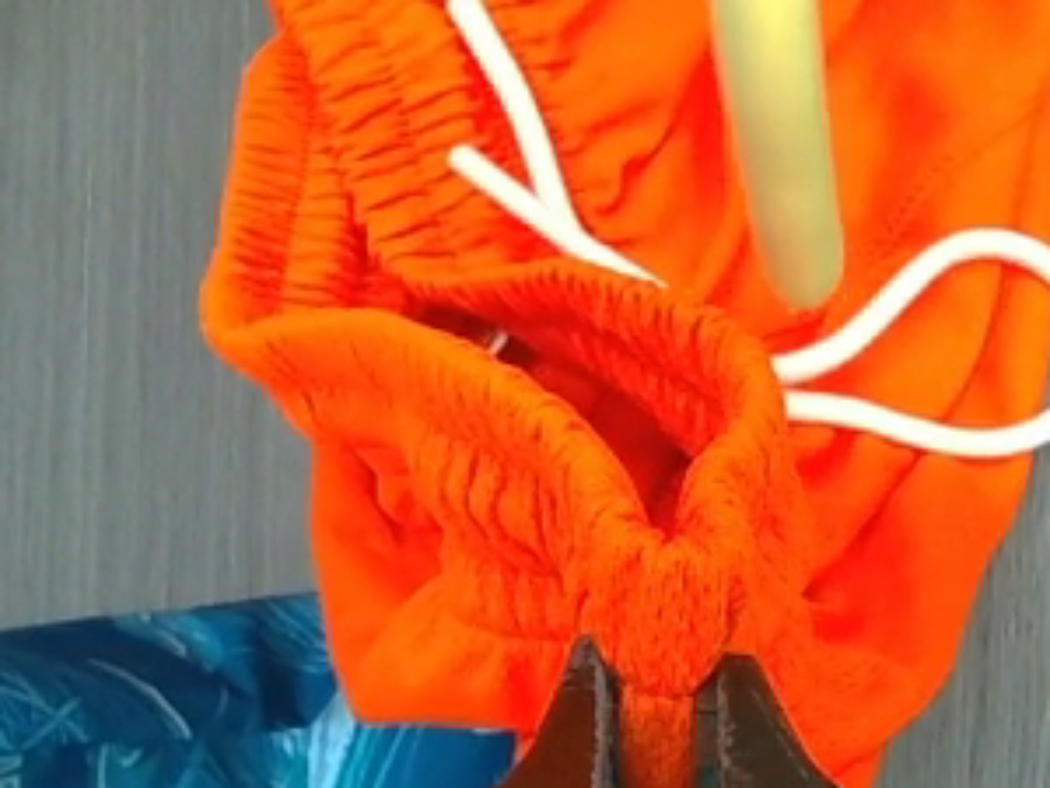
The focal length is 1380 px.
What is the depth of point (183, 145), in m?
0.381
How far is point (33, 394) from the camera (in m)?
0.397
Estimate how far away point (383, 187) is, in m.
0.268
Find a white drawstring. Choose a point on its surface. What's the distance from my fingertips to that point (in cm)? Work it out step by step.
Where the fingertips would meet: at (675, 680), depth ~ 14.9 cm
White drawstring: at (544, 208), depth ~ 26.4 cm
Forward = object depth - fingertip depth = 26.4 - 14.9 = 11.5 cm
Right of the fingertips ~ -2.8 cm
Down from the fingertips ~ -7.6 cm
Total distance = sqrt(forward**2 + right**2 + down**2) = sqrt(11.5**2 + (-2.8)**2 + (-7.6)**2) = 14.1 cm
